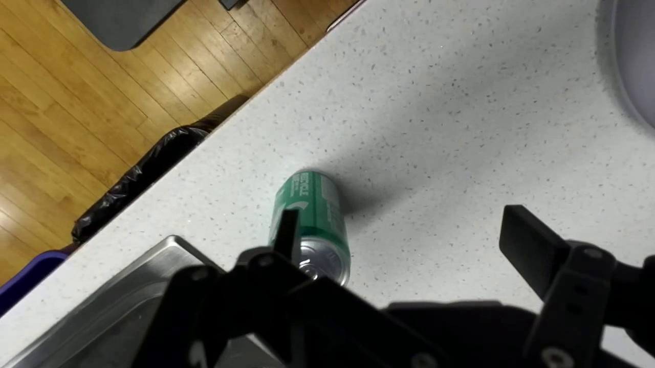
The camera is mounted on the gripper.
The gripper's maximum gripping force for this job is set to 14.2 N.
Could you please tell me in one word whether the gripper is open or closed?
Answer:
Open
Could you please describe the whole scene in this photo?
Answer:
A green and silver can lies on its side on a pale speckled countertop, with the black fingers of a gripper reaching in from the bottom of the view. Part of a metal sink or tray is at the lower left, and a rounded greyish object is at the right edge. Beyond the counter are a wooden floor and a bin lined with a black bag.
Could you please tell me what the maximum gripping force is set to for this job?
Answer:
The maximum gripping force is set to 14.2 N.
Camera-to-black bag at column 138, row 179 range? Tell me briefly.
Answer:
Estimated at 27.1 inches.
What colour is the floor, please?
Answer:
Yellowish brown
